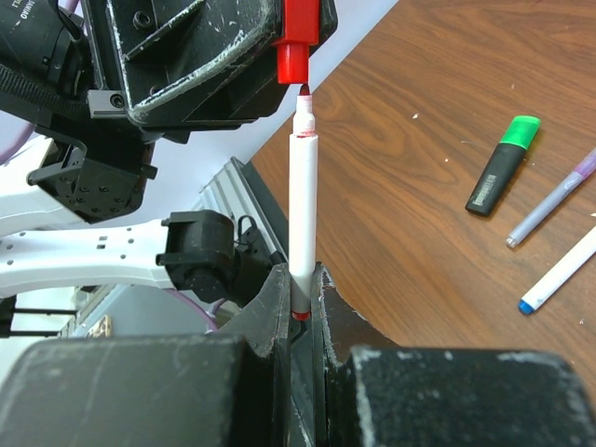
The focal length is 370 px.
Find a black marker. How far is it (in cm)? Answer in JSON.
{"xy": [507, 155], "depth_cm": 34.3}
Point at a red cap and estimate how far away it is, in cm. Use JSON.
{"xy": [294, 19], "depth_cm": 9.5}
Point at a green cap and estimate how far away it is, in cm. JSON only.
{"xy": [524, 126], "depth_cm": 34.4}
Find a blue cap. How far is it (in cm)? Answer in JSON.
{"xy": [526, 309], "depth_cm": 28.9}
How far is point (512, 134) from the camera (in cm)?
34.8
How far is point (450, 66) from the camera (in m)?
0.46
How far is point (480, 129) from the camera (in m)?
0.39
